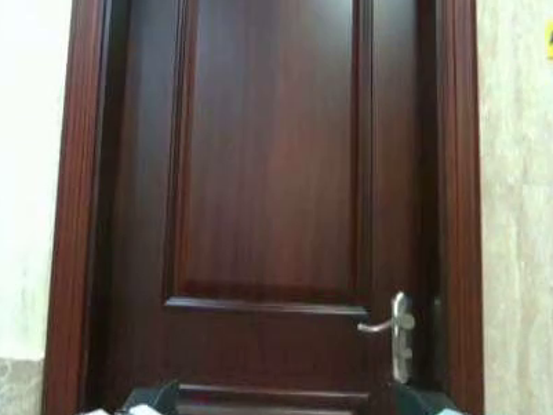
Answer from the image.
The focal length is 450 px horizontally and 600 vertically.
Can you tell how far the point at (x=57, y=181) is from the camera?
85.7 centimetres

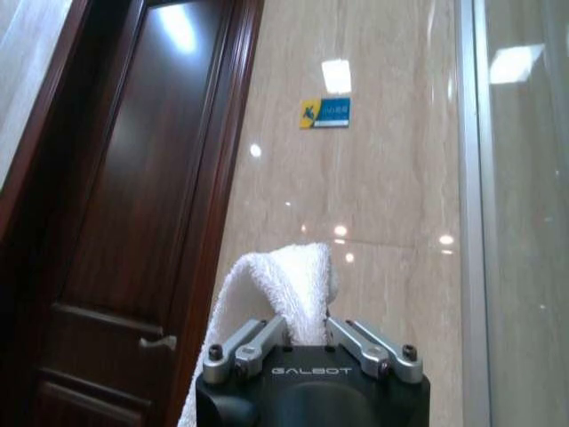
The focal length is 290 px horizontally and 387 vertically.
Can you tell how far the point at (x=224, y=407) is from the camera?
10.6 centimetres

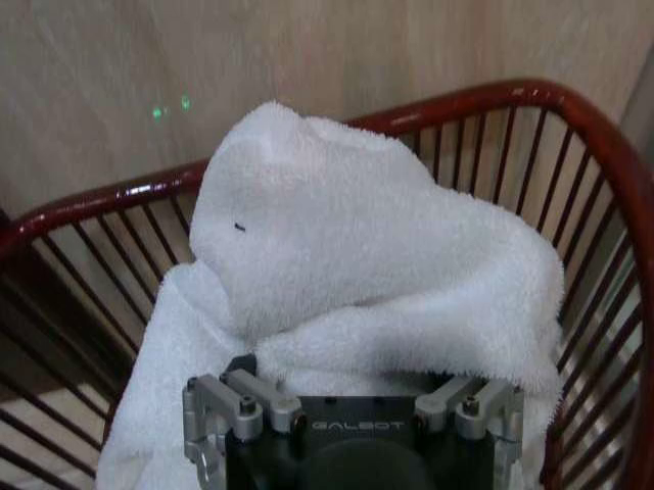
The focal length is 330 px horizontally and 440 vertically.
Can you tell how far the point at (x=248, y=34) is from the camera?
21.8 centimetres

